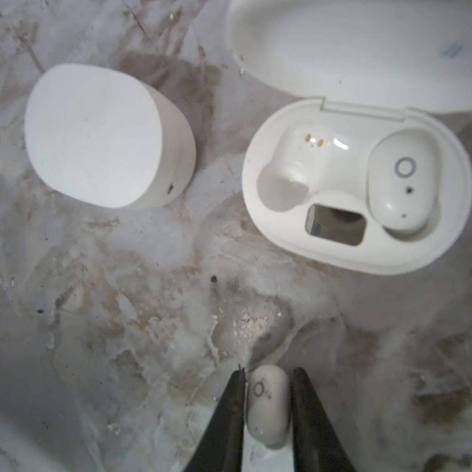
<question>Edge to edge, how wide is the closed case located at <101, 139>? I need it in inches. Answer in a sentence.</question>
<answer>The closed case located at <101, 139> measures 1.6 in across.</answer>
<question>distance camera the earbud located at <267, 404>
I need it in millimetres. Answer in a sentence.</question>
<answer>The earbud located at <267, 404> appears at a camera distance of 88 mm.</answer>
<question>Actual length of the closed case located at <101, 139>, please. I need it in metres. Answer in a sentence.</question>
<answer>A ruler laid along the closed case located at <101, 139> would read about 0.061 m.</answer>
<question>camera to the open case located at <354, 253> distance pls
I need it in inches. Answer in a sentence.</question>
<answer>Looking through the camera, the open case located at <354, 253> is about 2.8 in away.</answer>
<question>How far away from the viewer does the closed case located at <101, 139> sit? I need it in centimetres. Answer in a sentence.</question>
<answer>The distance between the lens and the closed case located at <101, 139> is 8.4 cm.</answer>
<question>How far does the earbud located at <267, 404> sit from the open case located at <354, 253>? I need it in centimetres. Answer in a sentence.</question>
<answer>The direct distance between the open case located at <354, 253> and the earbud located at <267, 404> works out to 5.6 cm.</answer>
